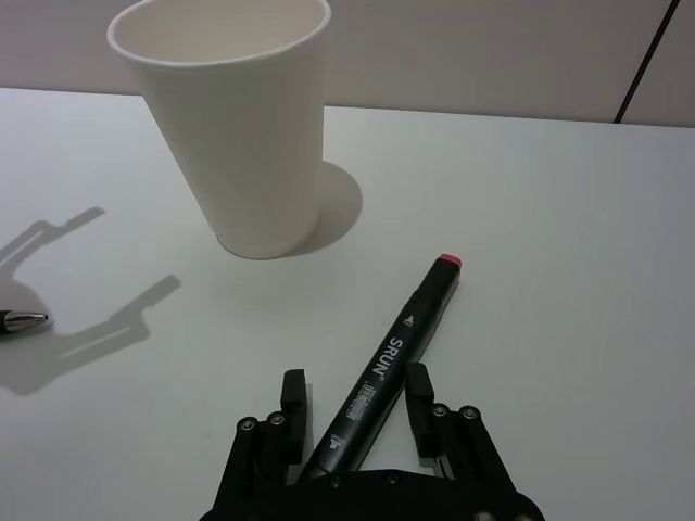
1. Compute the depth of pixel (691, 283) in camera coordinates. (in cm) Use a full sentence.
The range from the camera to pixel (691, 283) is 21.7 cm.
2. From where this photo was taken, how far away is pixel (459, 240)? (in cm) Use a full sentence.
The range from the camera to pixel (459, 240) is 24.7 cm.
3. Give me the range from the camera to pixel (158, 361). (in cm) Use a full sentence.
Pixel (158, 361) lies at roughly 19.9 cm from the camera.
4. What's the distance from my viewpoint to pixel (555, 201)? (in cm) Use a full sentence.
Measured from the camera, pixel (555, 201) is 26.2 cm away.
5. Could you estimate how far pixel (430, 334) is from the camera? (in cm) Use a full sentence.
Along the camera's viewing axis, pixel (430, 334) is 20.1 cm out.
